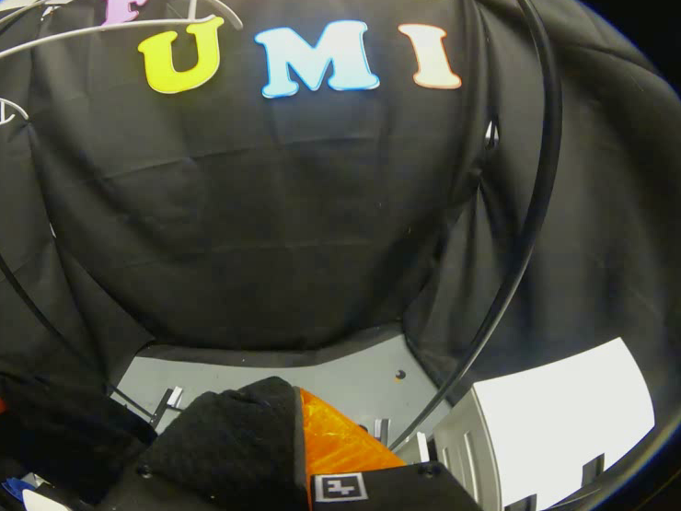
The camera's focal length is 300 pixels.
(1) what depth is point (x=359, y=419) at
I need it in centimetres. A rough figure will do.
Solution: 89
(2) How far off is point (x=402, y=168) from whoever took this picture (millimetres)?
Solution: 853
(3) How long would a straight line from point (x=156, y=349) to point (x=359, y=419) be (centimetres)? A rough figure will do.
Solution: 96
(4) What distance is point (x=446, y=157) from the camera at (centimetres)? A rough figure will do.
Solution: 87
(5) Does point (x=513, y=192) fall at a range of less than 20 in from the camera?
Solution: No.
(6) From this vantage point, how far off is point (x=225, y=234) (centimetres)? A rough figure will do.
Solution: 85
